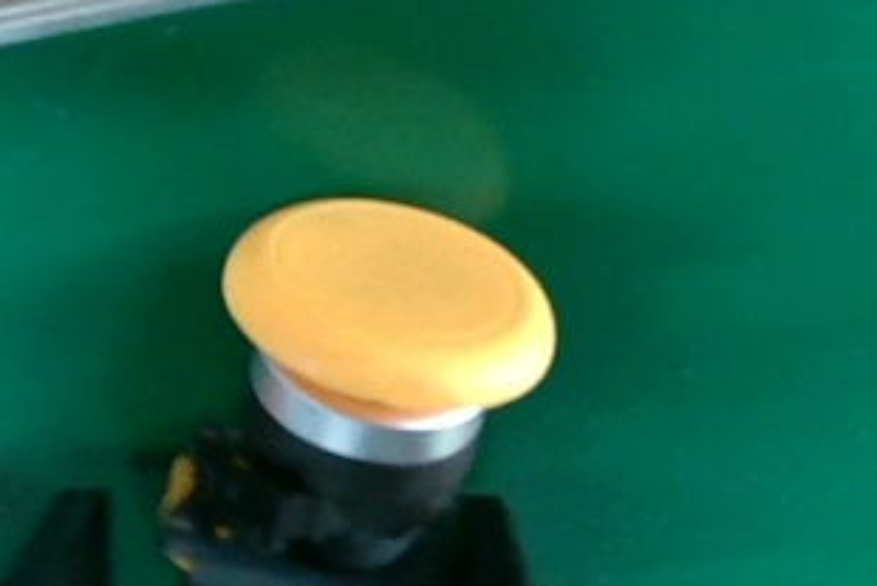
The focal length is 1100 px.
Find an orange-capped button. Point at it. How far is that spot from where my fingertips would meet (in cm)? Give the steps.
Where the fingertips would meet: at (285, 556), depth ≈ 16.4 cm
Orange-capped button: at (397, 309), depth ≈ 12.3 cm
Forward = object depth - fingertip depth = 12.3 - 16.4 = -4.1 cm
Right of the fingertips ≈ 1.5 cm
Down from the fingertips ≈ -4.3 cm
Distance = √(forward² + right² + down²) = √((-4.1)² + 1.5² + (-4.3)²) = 6.1 cm
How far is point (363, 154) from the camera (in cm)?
14.0
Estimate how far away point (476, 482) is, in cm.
15.4
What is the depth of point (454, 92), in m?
0.138
